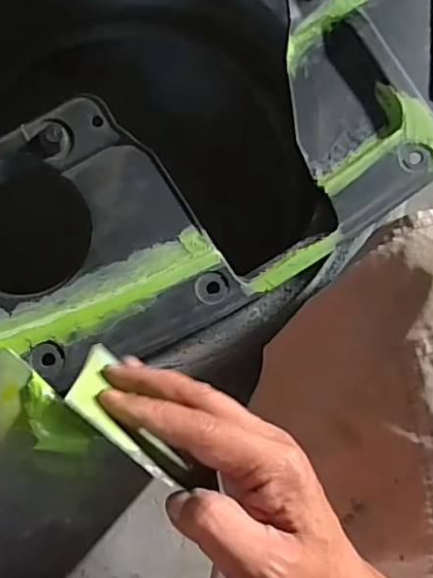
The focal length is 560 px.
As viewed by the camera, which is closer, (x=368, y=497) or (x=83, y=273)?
(x=368, y=497)

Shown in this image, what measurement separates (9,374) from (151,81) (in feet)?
1.834

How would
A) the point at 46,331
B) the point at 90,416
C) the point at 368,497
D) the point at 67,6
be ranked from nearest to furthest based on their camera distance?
the point at 90,416 → the point at 368,497 → the point at 46,331 → the point at 67,6

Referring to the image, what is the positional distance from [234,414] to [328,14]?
425 millimetres

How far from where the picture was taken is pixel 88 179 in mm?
505

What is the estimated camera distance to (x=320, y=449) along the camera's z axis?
408 millimetres

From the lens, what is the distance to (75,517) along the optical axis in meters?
0.318

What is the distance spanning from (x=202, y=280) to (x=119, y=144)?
5.71 inches

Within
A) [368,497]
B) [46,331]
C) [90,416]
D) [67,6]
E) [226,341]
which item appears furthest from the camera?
[67,6]

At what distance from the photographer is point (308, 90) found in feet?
1.775

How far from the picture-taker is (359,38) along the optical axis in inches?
21.44

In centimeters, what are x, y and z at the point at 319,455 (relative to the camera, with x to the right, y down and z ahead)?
(7.3, 12.0, 40.7)

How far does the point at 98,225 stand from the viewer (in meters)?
0.502

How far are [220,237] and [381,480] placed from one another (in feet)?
1.535

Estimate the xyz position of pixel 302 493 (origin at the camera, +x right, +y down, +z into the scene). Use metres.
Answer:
(0.041, 0.099, 0.269)

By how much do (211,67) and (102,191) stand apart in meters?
0.333

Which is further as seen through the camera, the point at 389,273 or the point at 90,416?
the point at 389,273

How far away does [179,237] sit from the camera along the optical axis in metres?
0.508

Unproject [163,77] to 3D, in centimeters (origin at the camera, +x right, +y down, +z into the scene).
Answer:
(-7.3, -28.3, 76.2)

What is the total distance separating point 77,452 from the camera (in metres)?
0.321

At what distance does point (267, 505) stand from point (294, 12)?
45.2 centimetres

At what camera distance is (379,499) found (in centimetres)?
38.3

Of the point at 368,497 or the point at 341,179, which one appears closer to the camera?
the point at 368,497
